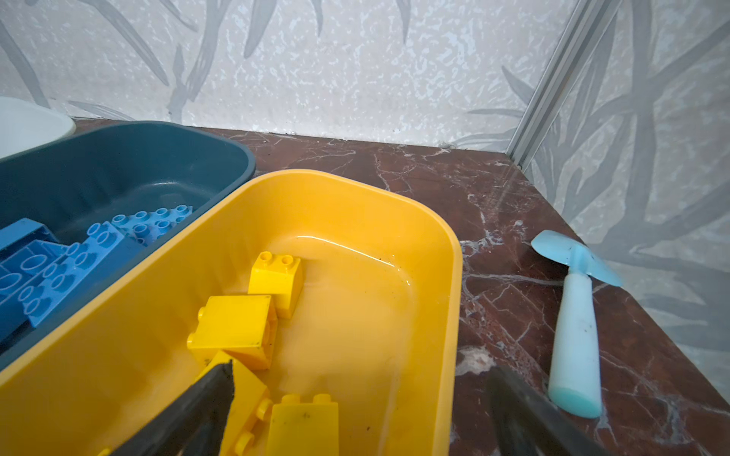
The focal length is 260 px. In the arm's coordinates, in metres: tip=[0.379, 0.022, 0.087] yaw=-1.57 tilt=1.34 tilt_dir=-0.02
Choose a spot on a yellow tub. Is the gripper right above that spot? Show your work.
Yellow tub: at (366, 344)
Spot straight below the gripper: (341, 435)
Gap right in the picture ≈ 0.016 m
Gap up in the picture ≈ 0.049 m
Picture right, in the arm's axes = (cos(yaw), sin(yaw)) = (cos(-1.57), sin(-1.57)) = (0.001, -1.000)
Picture up, in the arm's axes = (-sin(yaw), cos(yaw)) = (1.000, 0.001)
Move = gap right · picture right + gap up · picture up = 0.016 · (0.001, -1.000) + 0.049 · (1.000, 0.001) = (0.049, -0.016) m
New position = tip + move = (0.379, 0.022) + (0.049, -0.016) = (0.428, 0.006) m
Length of the move = √(0.049² + (-0.016)²) = 0.052 m
Lined up (within 0.02 m)? 0.052 ≥ 0.02, so no
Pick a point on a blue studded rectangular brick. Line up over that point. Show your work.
Blue studded rectangular brick: at (145, 225)
Spot straight below the gripper: (341, 435)
Gap right in the picture ≈ -0.163 m
Gap up in the picture ≈ 0.123 m
Picture right, in the arm's axes = (cos(yaw), sin(yaw)) = (cos(-1.57), sin(-1.57)) = (0.001, -1.000)
Picture up, in the arm's axes = (-sin(yaw), cos(yaw)) = (1.000, 0.001)
Move = gap right · picture right + gap up · picture up = -0.163 · (0.001, -1.000) + 0.123 · (1.000, 0.001) = (0.123, 0.163) m
New position = tip + move = (0.379, 0.022) + (0.123, 0.163) = (0.502, 0.185) m
Length of the move = √(0.123² + 0.163²) = 0.204 m
Lined up already (within 0.02 m)? 0.204 ≥ 0.02, so no
